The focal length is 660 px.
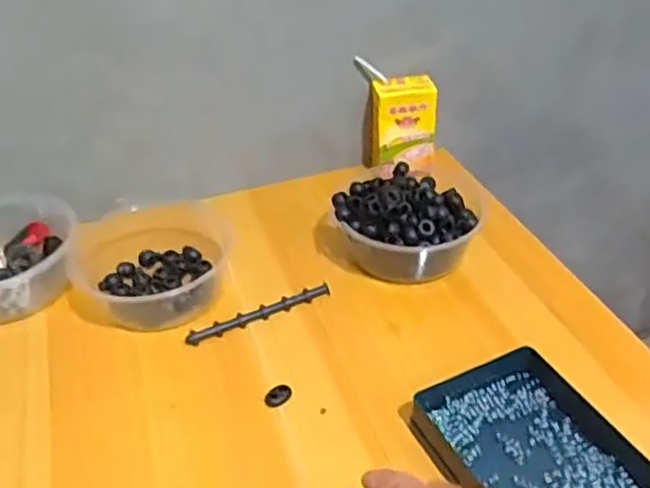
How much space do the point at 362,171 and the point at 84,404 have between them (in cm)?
40.2

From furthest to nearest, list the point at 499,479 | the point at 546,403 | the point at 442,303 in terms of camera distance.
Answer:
the point at 442,303 > the point at 546,403 > the point at 499,479

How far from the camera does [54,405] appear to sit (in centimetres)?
52.0

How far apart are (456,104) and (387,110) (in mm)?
120

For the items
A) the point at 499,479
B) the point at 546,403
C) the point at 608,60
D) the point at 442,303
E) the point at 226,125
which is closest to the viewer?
the point at 499,479

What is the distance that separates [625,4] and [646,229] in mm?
388

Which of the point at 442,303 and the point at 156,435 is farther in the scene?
the point at 442,303

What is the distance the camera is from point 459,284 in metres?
0.611

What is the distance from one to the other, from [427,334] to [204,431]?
20.0 cm

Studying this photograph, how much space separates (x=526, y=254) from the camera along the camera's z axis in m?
0.637

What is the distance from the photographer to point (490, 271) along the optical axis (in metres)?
0.621

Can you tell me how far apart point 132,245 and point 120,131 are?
11.7 centimetres

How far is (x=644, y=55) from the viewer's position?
0.832 m

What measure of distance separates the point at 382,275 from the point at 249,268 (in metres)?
0.127

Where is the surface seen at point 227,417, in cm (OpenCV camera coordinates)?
(-7.4, 13.1, 50.1)

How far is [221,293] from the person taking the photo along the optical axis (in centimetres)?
60.7

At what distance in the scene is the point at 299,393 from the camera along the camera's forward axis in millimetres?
514

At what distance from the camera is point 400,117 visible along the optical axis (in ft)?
2.340

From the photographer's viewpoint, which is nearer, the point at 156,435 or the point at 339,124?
the point at 156,435

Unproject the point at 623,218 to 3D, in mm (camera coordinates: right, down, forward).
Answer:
(443, -38, 983)

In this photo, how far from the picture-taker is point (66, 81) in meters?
0.621

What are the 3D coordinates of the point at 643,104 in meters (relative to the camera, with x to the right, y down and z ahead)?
(0.421, -0.184, 0.875)

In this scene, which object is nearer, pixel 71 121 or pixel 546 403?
pixel 546 403
